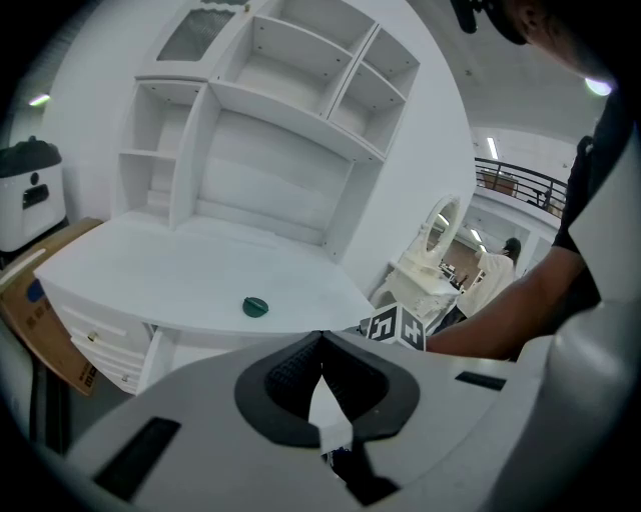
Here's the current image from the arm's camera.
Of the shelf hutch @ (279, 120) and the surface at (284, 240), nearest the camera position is the shelf hutch @ (279, 120).
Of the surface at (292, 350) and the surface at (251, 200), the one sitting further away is the surface at (251, 200).
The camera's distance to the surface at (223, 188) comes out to 0.60 metres.
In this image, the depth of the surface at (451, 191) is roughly 1.13 metres.
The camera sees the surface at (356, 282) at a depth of 1.22 metres.
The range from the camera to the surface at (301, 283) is 0.47 metres.
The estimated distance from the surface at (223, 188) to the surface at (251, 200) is 0.14 metres.
